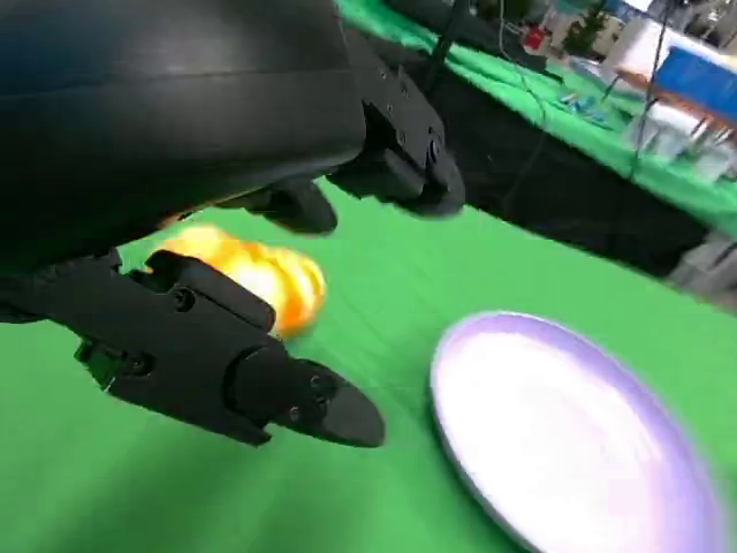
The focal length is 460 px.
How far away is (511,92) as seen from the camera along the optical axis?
79.2 centimetres

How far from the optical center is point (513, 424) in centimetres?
30.1

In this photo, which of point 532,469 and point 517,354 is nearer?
point 532,469

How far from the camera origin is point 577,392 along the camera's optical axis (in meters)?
0.345

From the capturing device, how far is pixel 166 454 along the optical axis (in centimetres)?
21.1

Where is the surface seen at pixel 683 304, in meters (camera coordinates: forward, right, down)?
(0.579, 0.398, 0.034)

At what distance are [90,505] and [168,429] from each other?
0.145 ft

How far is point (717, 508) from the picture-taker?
0.274m

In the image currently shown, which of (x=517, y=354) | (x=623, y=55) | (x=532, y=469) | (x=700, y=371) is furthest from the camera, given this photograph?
(x=623, y=55)

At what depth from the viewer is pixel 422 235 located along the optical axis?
0.469 meters

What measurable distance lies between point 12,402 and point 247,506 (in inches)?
4.62

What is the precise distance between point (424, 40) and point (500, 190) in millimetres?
307

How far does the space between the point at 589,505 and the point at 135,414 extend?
0.261m

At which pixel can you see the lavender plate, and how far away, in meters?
[564,442], 0.304 meters

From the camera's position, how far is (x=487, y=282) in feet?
1.450

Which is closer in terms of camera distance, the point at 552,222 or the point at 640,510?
the point at 640,510

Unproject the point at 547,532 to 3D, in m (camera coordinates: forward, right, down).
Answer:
(0.245, 0.094, 0.140)

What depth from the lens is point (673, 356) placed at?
0.459 m
